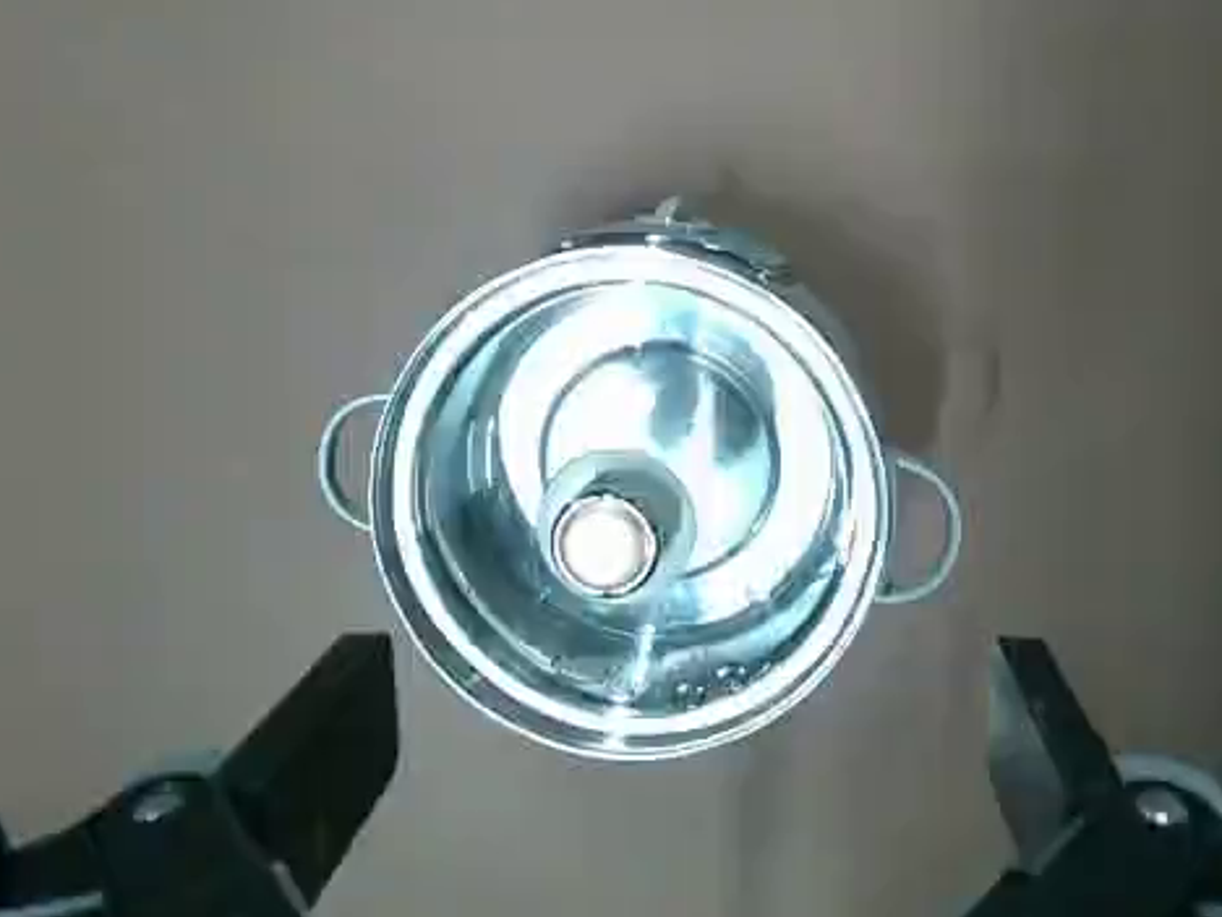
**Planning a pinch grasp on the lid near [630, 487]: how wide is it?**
23.9 cm

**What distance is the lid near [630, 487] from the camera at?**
42.5 cm

